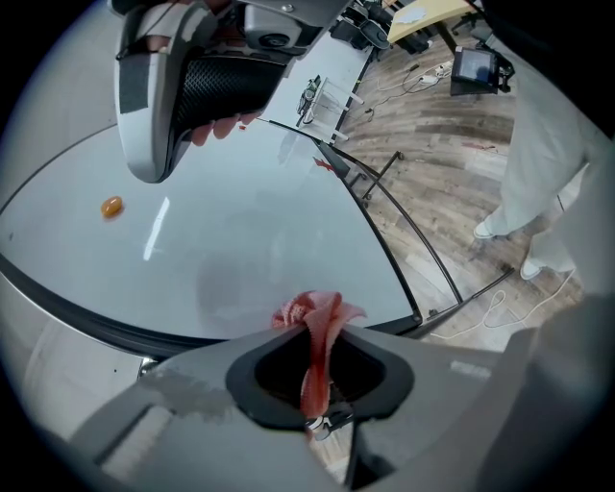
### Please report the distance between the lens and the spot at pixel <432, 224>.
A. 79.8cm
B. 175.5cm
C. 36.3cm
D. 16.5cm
A

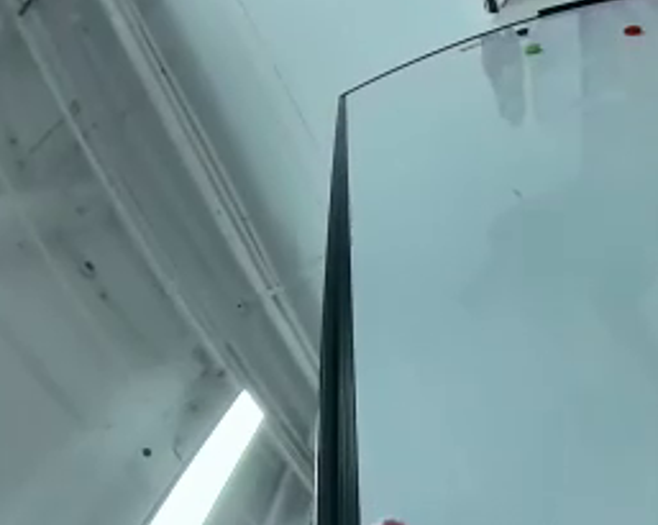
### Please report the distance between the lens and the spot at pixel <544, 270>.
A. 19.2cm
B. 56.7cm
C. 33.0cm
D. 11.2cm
A

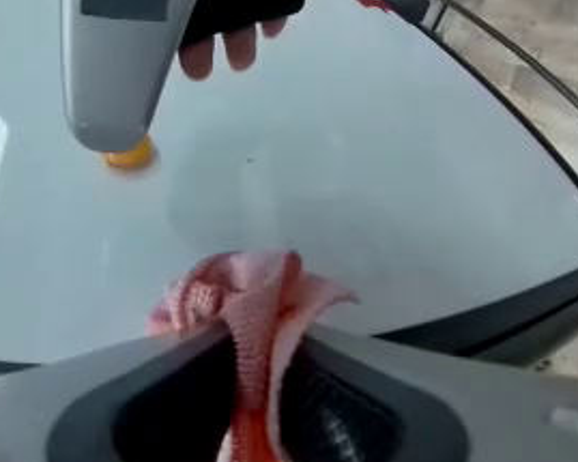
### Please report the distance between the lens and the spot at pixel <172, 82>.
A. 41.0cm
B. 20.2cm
B

